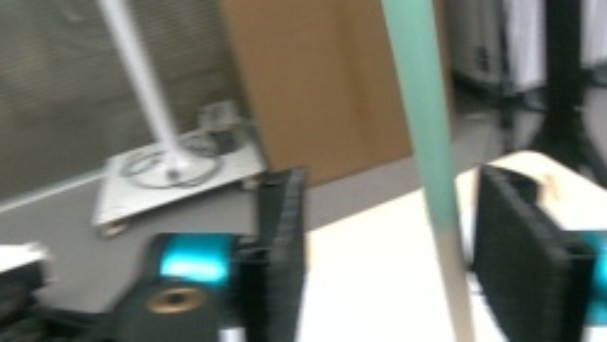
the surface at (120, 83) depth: 251cm
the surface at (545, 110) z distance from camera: 139cm
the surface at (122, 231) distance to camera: 209cm
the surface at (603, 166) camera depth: 141cm
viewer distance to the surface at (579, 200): 57cm
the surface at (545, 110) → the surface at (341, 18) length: 80cm
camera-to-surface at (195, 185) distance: 213cm
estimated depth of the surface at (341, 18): 187cm
